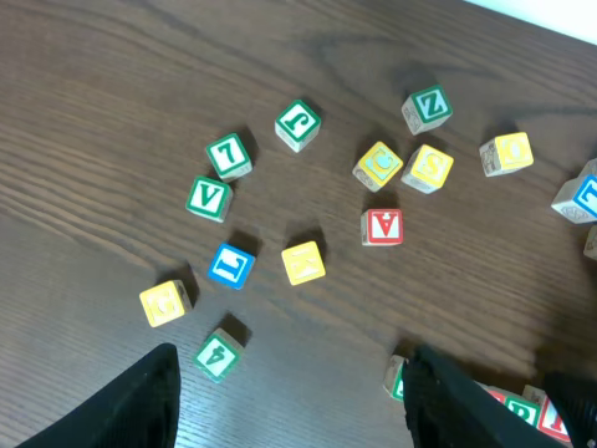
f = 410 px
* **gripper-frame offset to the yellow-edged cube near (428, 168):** 12.1 cm to the right, 3.8 cm down, 26.4 cm forward
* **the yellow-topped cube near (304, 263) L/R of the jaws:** Right
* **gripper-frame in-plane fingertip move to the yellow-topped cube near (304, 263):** 1.3 cm to the right, 10.6 cm down
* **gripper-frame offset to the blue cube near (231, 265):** 4.7 cm to the left, 10.7 cm down, 21.7 cm forward
